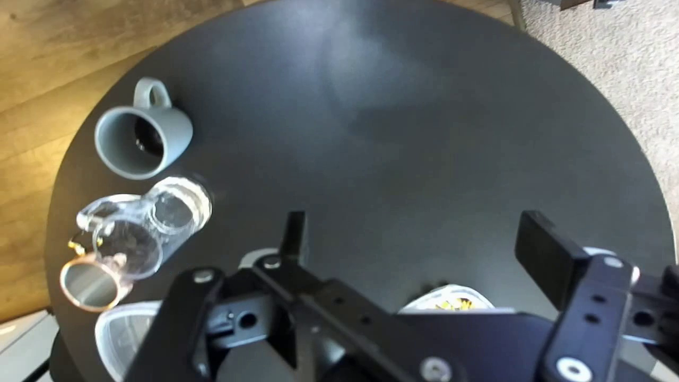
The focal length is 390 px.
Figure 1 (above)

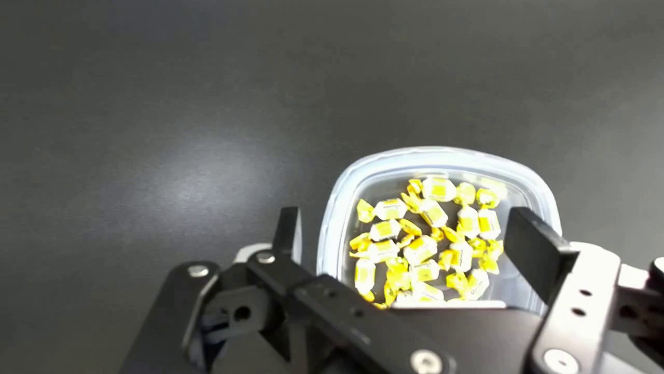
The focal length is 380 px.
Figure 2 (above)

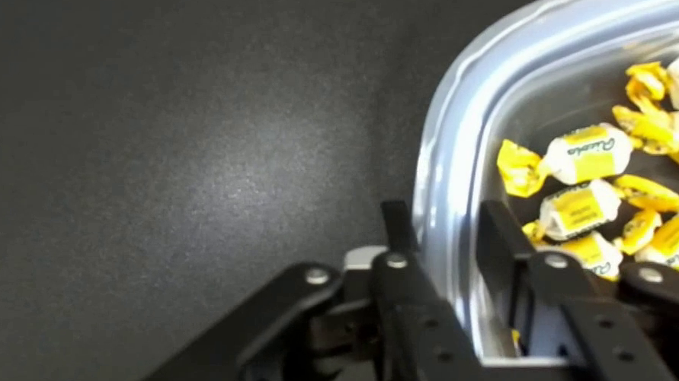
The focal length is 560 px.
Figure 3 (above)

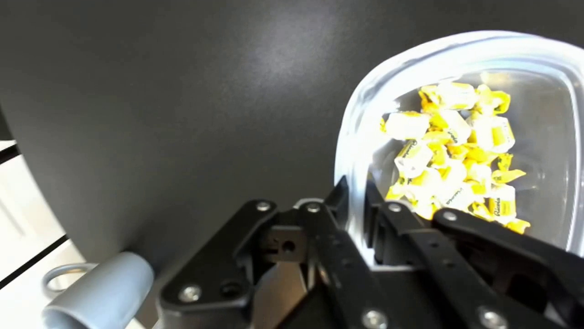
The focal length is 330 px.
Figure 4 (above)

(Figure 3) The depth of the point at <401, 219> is 15.3 centimeters.
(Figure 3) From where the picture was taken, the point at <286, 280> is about 11.8 centimeters away.
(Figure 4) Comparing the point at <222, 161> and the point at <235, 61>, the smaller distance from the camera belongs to the point at <235, 61>.
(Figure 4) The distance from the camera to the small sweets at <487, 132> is 19.4 centimeters.
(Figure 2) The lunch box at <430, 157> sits 28.6 centimeters from the camera.
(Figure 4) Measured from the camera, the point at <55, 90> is 38.3 centimeters away.
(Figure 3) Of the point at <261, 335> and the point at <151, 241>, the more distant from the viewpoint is the point at <151, 241>.
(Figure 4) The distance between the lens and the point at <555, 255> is 9.9 centimeters.
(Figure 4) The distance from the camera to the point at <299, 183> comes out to 34.3 centimeters.
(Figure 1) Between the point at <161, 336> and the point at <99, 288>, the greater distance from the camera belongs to the point at <99, 288>.
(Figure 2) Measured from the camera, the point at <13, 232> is 34.2 centimeters away.
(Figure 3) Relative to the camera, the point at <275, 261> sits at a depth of 22.7 centimeters.
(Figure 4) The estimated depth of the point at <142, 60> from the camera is 33.0 centimeters.
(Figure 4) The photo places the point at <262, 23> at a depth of 27.9 centimeters.
